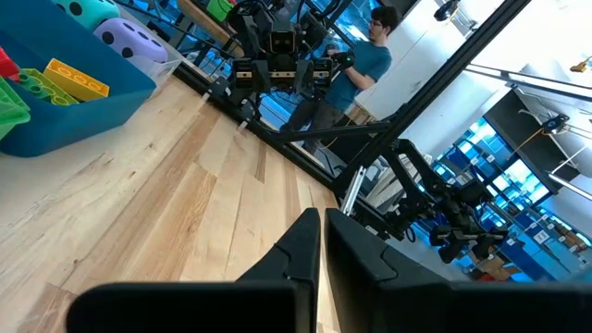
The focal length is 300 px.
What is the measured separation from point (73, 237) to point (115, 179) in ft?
0.294

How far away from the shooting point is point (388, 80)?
15.034ft

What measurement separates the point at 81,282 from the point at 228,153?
36.4cm

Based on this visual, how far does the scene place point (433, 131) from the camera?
4.358 m

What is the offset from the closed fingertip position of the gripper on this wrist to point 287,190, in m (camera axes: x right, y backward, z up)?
(-0.032, -0.512, -0.024)

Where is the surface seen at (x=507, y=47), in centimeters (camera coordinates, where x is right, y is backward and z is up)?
(240.0, -339.2, 139.5)

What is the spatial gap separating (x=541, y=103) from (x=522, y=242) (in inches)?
81.63

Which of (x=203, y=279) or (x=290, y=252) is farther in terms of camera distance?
(x=203, y=279)

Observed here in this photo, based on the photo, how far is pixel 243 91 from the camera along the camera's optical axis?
67.8 centimetres

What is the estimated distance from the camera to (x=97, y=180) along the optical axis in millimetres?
299

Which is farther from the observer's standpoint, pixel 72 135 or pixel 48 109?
pixel 72 135

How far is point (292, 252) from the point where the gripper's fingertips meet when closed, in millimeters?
41

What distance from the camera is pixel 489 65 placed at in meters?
3.622

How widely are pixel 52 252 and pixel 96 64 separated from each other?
274mm

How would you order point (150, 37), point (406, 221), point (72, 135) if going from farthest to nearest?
1. point (406, 221)
2. point (150, 37)
3. point (72, 135)

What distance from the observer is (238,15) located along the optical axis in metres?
0.779

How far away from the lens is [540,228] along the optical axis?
4.364m

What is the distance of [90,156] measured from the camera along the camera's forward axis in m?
0.315

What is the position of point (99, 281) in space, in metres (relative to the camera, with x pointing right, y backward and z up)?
(-0.152, -0.227, -0.086)

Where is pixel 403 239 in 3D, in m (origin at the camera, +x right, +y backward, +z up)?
(0.333, -0.940, -0.219)

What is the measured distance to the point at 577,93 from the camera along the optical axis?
8.445 feet

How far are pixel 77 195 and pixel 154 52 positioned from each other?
26.4 cm

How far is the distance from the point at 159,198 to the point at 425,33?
4.865m

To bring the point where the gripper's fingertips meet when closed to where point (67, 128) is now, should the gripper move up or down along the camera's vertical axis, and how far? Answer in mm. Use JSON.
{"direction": "up", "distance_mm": 57}

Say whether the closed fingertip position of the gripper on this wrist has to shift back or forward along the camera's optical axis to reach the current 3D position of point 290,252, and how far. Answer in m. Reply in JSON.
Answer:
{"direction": "back", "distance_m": 0.039}

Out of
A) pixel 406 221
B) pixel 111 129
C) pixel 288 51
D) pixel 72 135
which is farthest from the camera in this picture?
pixel 406 221

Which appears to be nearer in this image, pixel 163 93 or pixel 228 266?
pixel 228 266
